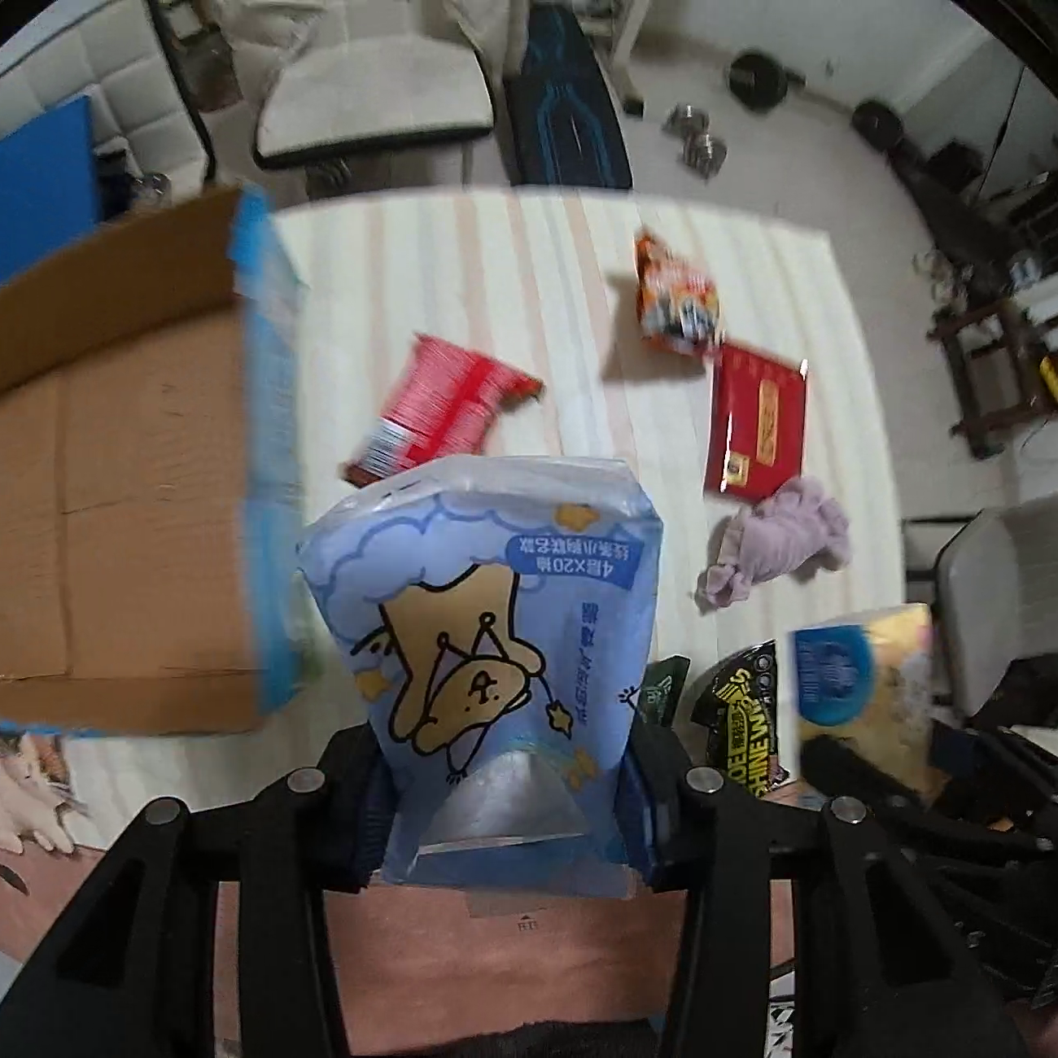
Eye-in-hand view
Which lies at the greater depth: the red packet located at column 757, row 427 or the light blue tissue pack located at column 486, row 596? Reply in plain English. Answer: As for the red packet located at column 757, row 427 and the light blue tissue pack located at column 486, row 596, the farther away is the red packet.
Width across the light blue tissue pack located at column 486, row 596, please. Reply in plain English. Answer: The width across the light blue tissue pack located at column 486, row 596 works out to 4.9 cm.
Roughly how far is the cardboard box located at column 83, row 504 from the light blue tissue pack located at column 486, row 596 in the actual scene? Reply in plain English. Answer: From the cardboard box located at column 83, row 504 to the light blue tissue pack located at column 486, row 596 it is 36.2 cm.
